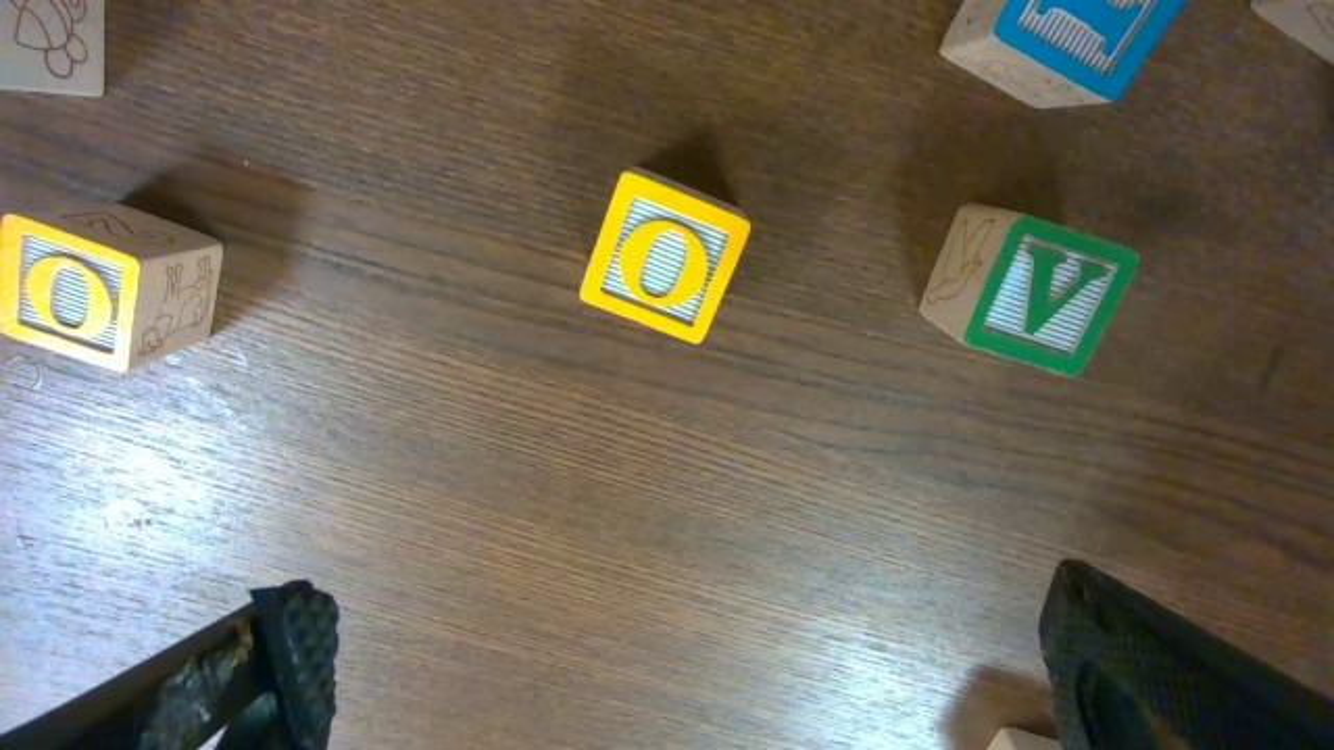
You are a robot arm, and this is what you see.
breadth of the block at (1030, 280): 4.0 cm
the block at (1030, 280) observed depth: 14.8 cm
